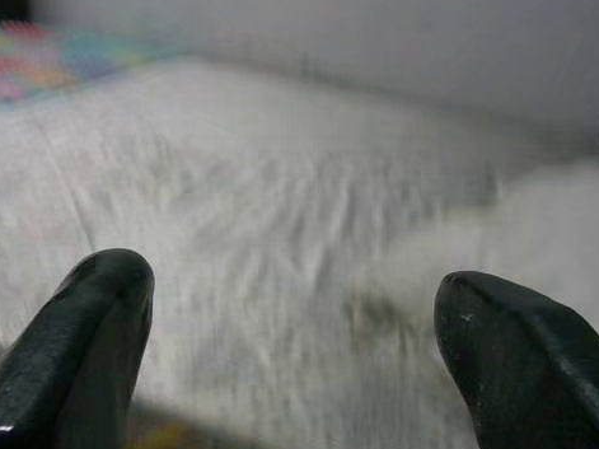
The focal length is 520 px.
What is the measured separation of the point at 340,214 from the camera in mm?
729

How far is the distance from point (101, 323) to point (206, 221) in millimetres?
574

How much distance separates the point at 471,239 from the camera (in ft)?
1.441

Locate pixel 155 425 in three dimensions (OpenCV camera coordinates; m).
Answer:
(-0.103, 0.144, 0.356)

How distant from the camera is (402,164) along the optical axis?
97.0 centimetres

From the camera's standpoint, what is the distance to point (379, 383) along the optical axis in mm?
432

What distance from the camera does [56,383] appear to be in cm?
5.7

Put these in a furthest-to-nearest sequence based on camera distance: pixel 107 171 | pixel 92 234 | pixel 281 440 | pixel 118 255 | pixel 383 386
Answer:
pixel 107 171, pixel 92 234, pixel 383 386, pixel 281 440, pixel 118 255

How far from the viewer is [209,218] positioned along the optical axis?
649 mm

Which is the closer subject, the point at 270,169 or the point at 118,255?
the point at 118,255

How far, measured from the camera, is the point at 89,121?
2.962 feet

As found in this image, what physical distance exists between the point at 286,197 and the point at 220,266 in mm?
221

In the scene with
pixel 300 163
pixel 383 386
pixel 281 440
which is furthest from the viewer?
pixel 300 163

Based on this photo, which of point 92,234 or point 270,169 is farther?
point 270,169

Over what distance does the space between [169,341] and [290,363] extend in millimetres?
104

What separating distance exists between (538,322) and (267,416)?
332 millimetres

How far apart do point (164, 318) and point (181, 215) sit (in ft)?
0.694

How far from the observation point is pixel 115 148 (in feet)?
2.636

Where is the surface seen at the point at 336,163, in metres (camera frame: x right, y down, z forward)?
(0.063, -0.105, 0.913)

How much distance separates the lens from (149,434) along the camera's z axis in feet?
1.164

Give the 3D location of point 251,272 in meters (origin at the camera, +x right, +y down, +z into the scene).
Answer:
(-0.052, 0.052, 0.548)

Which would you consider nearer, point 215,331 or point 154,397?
point 154,397

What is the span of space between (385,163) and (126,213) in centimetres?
51.0
